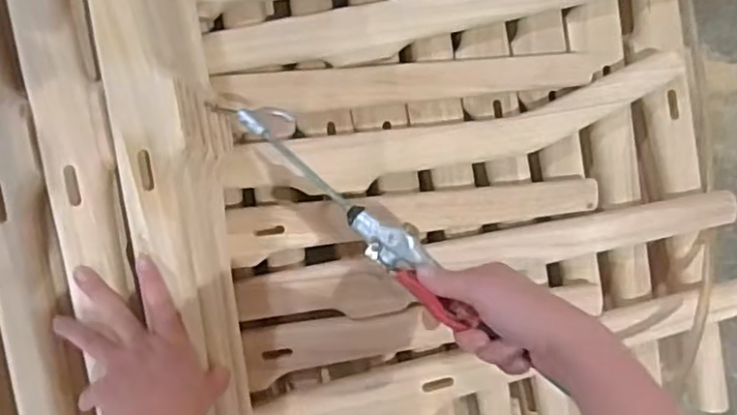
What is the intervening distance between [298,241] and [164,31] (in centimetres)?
26.3

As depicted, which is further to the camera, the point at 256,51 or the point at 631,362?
the point at 256,51

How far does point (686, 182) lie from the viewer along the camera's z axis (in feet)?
2.397

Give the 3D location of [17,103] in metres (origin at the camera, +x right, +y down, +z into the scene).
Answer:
(-0.294, -0.088, 0.548)

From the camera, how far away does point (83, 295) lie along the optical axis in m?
0.556

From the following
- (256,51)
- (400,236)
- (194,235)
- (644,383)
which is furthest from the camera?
(256,51)

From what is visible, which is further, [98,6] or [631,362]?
[98,6]

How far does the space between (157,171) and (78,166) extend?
6.5 cm

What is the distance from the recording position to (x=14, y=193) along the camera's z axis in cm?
55.3

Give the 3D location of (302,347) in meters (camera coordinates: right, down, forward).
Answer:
(-0.072, 0.152, 0.731)

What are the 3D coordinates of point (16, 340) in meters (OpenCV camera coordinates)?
(-0.299, 0.113, 0.570)

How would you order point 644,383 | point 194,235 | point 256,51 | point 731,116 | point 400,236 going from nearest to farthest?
point 644,383 → point 400,236 → point 194,235 → point 256,51 → point 731,116

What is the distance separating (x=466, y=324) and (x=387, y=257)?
0.256 feet

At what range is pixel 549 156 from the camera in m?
0.734

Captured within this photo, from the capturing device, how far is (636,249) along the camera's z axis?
738mm

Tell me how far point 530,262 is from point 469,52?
0.796 feet

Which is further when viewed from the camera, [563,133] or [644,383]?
[563,133]

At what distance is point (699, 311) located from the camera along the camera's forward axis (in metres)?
0.690

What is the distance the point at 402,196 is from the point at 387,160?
44 mm

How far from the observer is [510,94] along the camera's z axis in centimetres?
72.5

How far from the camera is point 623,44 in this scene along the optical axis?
730 millimetres

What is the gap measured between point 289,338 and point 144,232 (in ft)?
0.785

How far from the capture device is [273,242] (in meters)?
0.720
